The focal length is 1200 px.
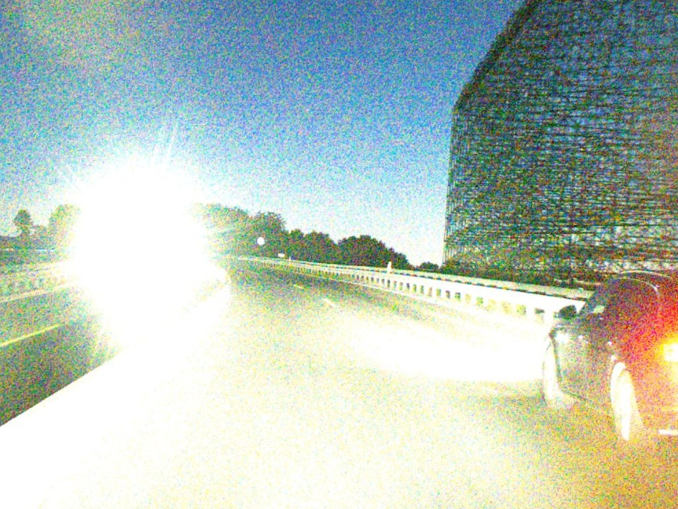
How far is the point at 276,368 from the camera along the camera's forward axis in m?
16.1

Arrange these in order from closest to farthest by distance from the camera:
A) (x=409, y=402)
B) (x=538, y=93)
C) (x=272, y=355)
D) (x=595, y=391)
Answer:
(x=595, y=391) < (x=409, y=402) < (x=272, y=355) < (x=538, y=93)

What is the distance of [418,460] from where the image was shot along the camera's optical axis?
9.09 metres

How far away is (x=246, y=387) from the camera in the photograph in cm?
1378

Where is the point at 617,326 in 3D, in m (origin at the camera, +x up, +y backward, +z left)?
(-0.60, -10.46, -2.42)

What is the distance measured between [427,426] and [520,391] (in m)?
3.41

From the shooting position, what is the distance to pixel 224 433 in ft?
33.7

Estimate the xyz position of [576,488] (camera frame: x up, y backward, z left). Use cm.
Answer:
(-149, -805, -159)

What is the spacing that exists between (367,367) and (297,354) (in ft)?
6.59

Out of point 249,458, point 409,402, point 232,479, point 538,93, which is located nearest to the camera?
point 232,479

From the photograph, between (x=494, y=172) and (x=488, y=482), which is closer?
(x=488, y=482)

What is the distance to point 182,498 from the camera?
24.8ft

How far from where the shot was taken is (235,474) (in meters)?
8.40

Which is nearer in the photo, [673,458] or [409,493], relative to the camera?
[409,493]

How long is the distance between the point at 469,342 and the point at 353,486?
13.6 m

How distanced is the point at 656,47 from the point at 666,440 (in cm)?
4094

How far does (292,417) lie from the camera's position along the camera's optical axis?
1124 centimetres

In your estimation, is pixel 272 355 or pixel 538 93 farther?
pixel 538 93

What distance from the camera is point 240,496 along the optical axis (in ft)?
24.9

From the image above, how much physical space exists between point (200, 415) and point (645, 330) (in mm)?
4306

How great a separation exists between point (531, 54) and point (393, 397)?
183ft

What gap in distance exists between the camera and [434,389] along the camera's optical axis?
14.1 m

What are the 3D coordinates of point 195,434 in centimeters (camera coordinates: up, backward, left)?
(-146, -1018, 122)
